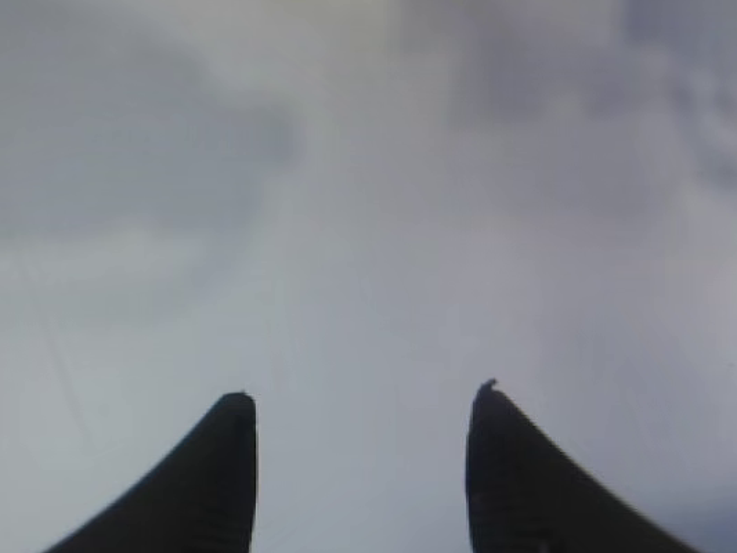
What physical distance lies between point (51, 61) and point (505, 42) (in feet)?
0.509

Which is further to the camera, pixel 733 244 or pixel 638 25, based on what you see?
pixel 733 244

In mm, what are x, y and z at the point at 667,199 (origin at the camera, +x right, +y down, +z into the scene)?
(112, -29, 260)

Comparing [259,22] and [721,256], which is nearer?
[259,22]

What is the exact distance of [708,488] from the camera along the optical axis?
287 millimetres

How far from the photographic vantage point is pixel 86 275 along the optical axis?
23.9 cm

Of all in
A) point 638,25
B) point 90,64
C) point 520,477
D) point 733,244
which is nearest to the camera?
point 520,477

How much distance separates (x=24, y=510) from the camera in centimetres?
25.3

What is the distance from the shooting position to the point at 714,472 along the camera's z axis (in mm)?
286

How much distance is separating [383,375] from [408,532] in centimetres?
6.6

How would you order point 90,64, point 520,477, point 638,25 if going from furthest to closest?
point 638,25 > point 90,64 > point 520,477

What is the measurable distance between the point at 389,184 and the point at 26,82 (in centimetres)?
12.7

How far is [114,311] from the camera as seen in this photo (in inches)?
9.54

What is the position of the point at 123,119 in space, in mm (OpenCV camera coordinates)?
(-84, -54, 230)

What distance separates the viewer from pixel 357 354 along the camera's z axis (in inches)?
10.11

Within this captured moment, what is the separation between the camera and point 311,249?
9.72 inches

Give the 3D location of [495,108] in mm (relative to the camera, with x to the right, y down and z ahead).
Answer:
(46, -61, 245)

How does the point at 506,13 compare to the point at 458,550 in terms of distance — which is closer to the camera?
the point at 506,13

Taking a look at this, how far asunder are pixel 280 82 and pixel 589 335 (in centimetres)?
15.1

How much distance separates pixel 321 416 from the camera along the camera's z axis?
0.260m

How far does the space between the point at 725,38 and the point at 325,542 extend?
24.1 centimetres

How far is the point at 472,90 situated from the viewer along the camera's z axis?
0.797 ft

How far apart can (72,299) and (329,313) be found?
91 mm
